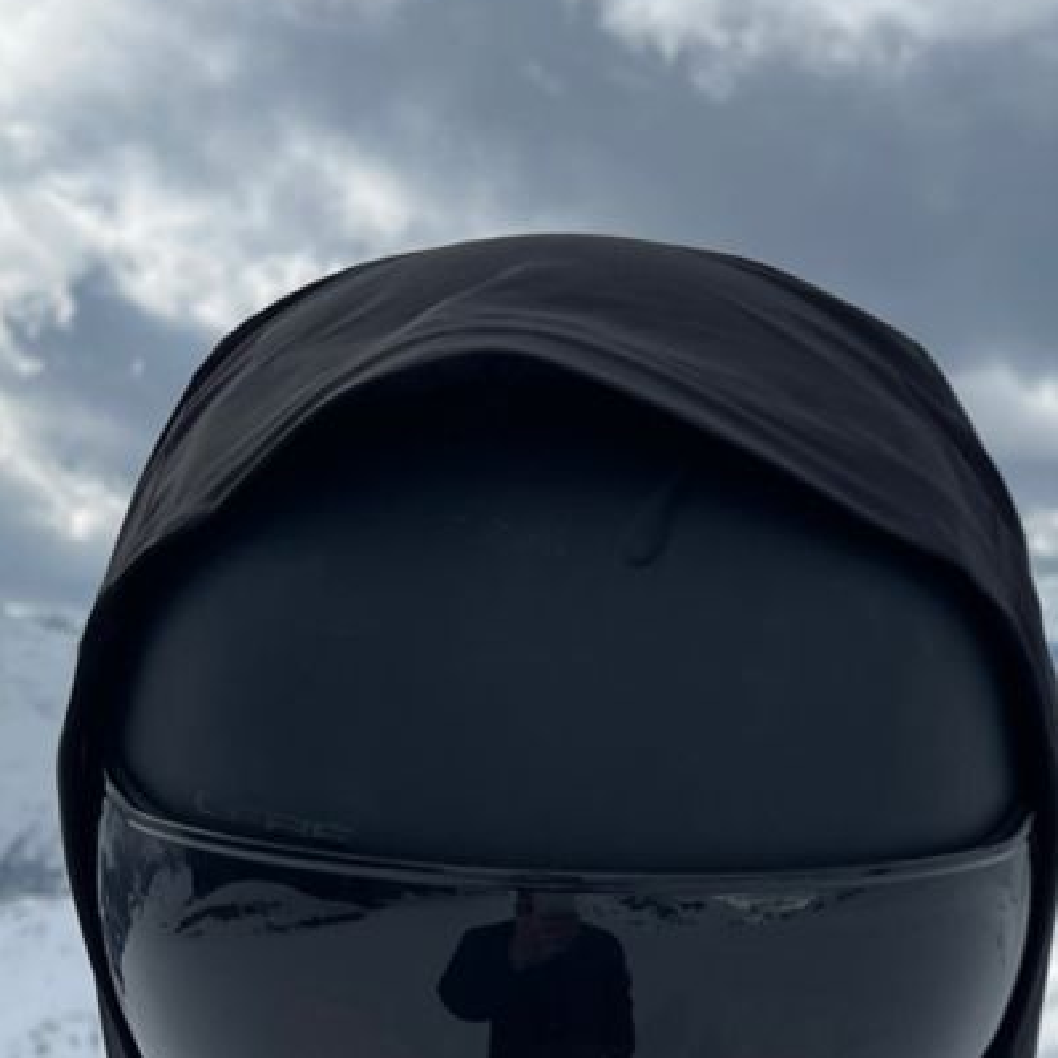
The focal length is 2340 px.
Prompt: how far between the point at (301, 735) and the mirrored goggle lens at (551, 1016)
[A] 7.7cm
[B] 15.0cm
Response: A

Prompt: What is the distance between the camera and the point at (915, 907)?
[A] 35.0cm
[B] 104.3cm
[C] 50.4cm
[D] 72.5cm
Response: C

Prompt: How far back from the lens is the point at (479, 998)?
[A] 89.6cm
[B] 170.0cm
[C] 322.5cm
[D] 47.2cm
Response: D

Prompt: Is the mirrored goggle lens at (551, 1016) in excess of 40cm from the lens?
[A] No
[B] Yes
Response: B

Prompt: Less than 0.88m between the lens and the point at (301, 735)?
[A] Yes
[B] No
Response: A

